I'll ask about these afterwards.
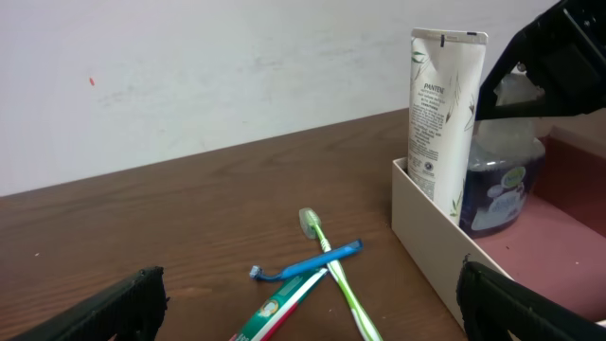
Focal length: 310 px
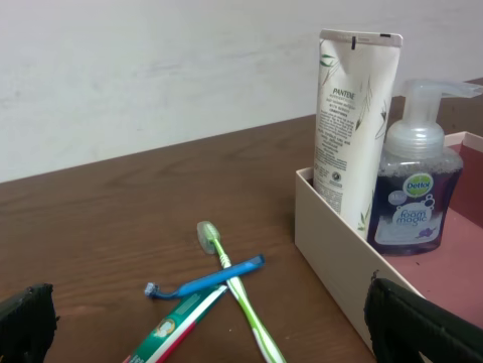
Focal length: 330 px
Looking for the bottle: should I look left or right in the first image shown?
right
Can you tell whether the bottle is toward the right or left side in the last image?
right
